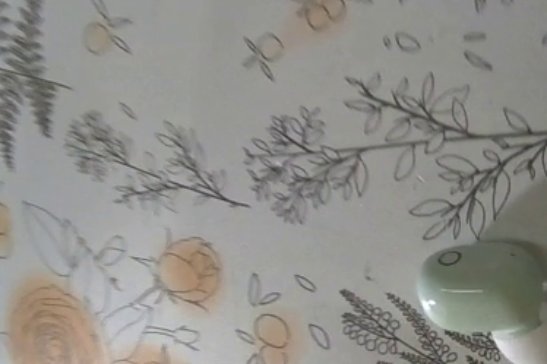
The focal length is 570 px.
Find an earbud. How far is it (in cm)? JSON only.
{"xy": [481, 285], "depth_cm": 9.7}
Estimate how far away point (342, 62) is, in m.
0.119
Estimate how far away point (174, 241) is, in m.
0.143
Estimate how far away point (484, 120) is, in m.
0.107
